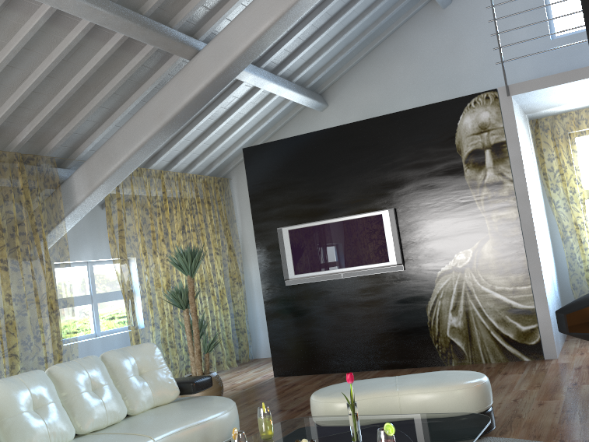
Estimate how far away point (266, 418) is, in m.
3.51
